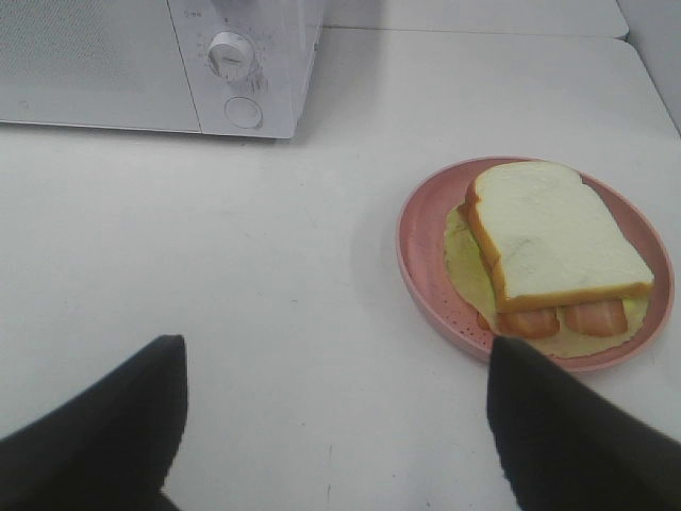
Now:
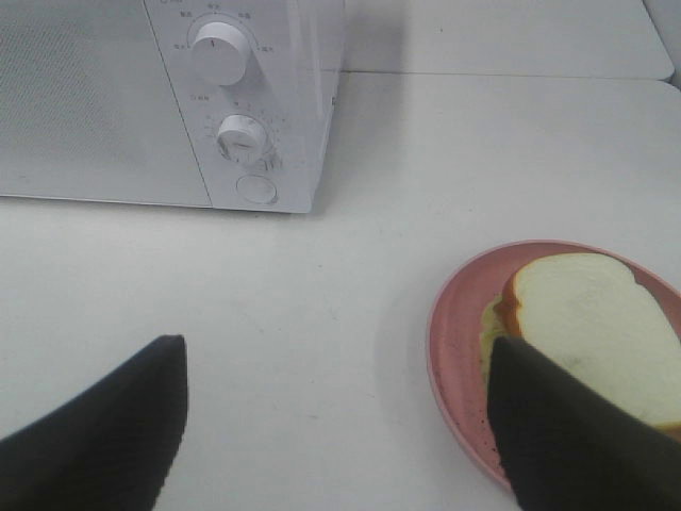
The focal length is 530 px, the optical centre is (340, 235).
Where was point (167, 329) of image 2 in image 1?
[159, 234]
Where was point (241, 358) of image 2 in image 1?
[228, 257]
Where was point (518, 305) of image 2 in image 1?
[478, 199]
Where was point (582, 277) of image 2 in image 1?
[535, 179]
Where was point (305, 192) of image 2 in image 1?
[289, 115]
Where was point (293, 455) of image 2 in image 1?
[275, 331]
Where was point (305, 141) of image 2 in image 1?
[289, 61]
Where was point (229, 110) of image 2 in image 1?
[219, 27]
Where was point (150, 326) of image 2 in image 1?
[144, 231]
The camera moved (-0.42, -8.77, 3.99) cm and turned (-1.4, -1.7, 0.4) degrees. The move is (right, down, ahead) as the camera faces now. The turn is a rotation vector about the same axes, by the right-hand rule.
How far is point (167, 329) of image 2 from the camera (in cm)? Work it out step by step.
Match in image 1: (159, 234)
Lens distortion: small
With the camera's turn undone = (159, 234) rotated by (1.4, 1.7, -0.4) degrees = (176, 222)
Disparity in y = 222 - 329 = -107 px
Pixels from centre = 222 - 235 = -13 px
Depth = (focal length * move down - pixels from centre * move ahead) / disparity = (530 * (-8.77) - (-13) * 3.99) / (-107) = (-4648.1 - (-51.87)) / (-107) = -4596.23 / (-107) = 43.0 cm
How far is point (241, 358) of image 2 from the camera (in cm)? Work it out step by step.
Match in image 1: (228, 257)
Lens distortion: small
With the camera's turn undone = (228, 257) rotated by (1.4, 1.7, -0.4) degrees = (245, 245)
Disparity in y = 245 - 358 = -113 px
Pixels from centre = 245 - 235 = 10 px
Depth = (focal length * move down - pixels from centre * move ahead) / disparity = (530 * (-8.77) - 10 * 3.99) / (-113) = (-4648.1 - 39.9) / (-113) = -4688 / (-113) = 41.5 cm
